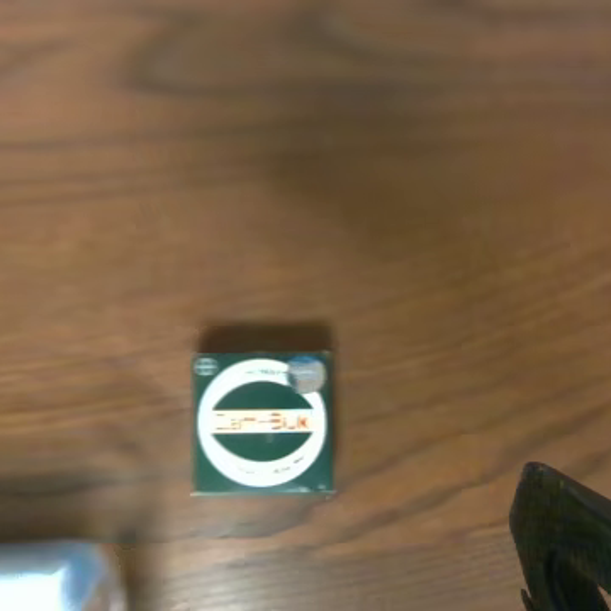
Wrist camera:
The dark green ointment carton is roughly 61 mm across.
